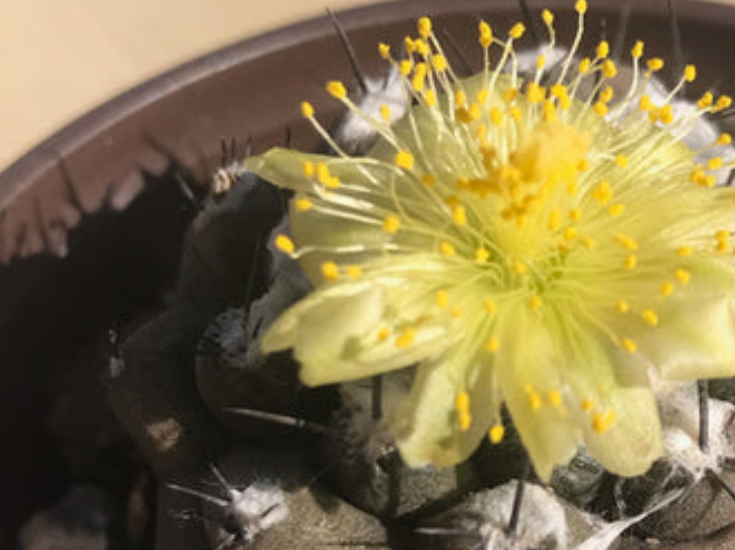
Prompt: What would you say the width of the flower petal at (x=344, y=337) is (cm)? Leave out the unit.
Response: 0.6

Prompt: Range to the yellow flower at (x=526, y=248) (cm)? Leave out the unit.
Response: 12.3

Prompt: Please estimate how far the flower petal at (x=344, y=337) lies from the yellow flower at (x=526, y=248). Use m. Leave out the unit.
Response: 0.015

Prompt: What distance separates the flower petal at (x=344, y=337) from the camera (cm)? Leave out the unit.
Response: 11.5

